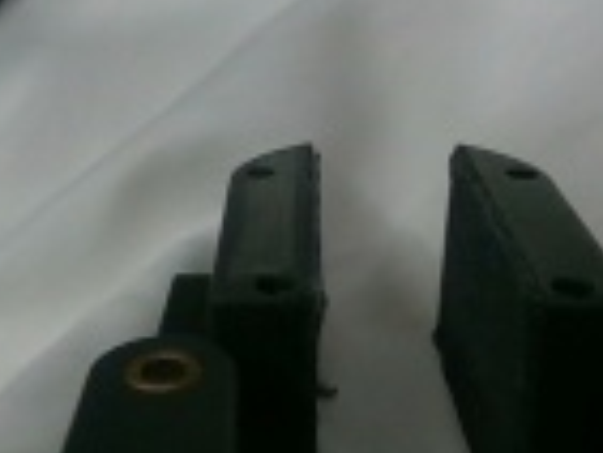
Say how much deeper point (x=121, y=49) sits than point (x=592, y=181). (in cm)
3.6

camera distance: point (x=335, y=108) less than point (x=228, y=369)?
no

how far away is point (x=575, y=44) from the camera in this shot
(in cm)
18.7

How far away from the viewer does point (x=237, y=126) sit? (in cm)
18.9

